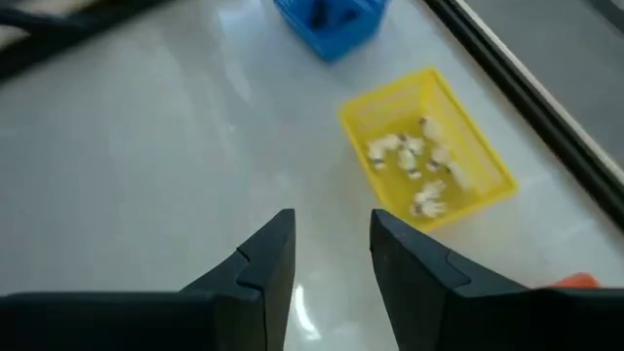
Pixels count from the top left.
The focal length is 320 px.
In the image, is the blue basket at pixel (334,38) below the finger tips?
No.
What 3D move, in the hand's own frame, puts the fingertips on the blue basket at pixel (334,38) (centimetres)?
Go 1.8 centimetres right, 7.7 centimetres up and 32.2 centimetres forward.
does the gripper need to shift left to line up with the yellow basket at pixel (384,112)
No
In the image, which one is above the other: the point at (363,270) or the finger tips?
In the image, the finger tips are above the point at (363,270).
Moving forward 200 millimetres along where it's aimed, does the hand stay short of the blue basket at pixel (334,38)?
Yes
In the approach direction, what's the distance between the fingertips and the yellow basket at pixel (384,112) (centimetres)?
Roughly 26.4 centimetres ahead of the tips.
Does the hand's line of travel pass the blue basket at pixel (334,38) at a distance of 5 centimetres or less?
No
